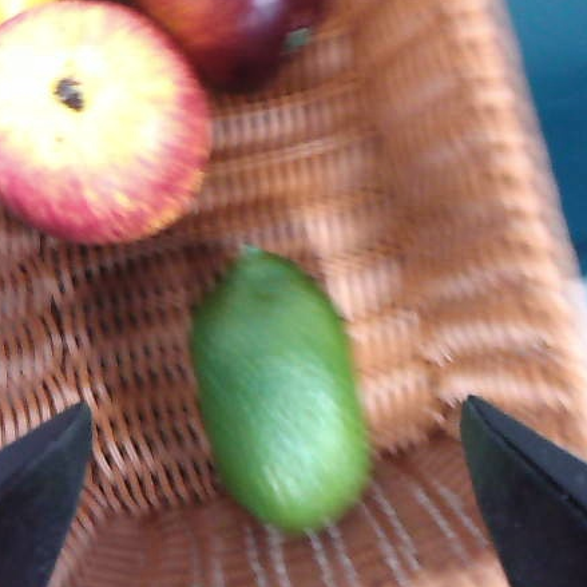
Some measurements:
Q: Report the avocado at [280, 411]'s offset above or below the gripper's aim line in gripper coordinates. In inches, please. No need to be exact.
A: down 1 in
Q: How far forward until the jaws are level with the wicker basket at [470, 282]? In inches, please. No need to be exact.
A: 3 in
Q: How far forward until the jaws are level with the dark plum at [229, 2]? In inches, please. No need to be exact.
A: 4 in
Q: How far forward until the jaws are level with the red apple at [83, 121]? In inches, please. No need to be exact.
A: 2 in
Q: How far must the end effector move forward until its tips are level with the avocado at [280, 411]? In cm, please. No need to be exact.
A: 4 cm
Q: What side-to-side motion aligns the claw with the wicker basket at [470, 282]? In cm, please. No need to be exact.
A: right 6 cm
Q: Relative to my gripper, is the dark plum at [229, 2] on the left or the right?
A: left
